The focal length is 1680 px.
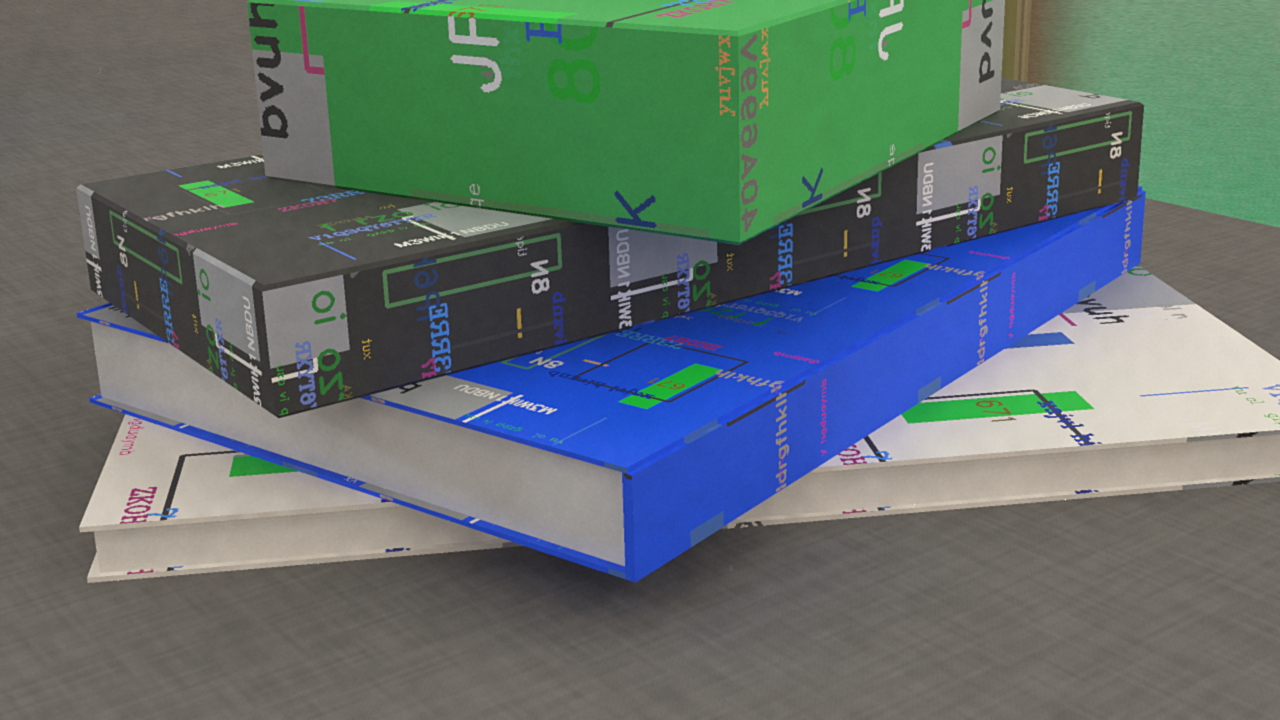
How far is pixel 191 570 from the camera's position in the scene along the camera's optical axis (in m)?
0.30

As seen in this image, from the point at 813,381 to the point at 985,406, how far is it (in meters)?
0.05

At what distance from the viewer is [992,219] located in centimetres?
37.8

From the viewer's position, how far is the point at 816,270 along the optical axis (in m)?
0.35

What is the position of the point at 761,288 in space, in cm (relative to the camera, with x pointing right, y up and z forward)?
(2.5, 1.5, 34.2)

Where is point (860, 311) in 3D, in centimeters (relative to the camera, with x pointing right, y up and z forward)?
(4.4, 1.0, 33.2)

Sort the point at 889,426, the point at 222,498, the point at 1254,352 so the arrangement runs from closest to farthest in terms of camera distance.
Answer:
the point at 222,498 < the point at 889,426 < the point at 1254,352

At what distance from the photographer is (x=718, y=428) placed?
280mm

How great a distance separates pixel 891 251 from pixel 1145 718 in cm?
13.9

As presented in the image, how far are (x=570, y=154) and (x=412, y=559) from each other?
0.258 feet

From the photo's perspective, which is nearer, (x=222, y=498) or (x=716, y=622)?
(x=716, y=622)

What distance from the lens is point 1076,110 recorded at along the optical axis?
39.1 centimetres

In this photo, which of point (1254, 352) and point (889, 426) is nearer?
point (889, 426)

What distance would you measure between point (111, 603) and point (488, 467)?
7.0 cm

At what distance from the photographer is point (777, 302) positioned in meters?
0.34

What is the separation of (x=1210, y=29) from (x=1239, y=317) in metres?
3.10

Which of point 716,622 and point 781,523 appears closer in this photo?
point 716,622

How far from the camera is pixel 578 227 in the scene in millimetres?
311

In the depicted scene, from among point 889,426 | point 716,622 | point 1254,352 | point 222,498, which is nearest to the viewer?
point 716,622

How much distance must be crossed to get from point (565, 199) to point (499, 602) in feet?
0.25

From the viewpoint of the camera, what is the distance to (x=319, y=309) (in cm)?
28.4

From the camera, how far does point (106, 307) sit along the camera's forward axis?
13.69 inches

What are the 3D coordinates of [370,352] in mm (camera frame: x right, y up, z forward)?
(-47, 1, 292)
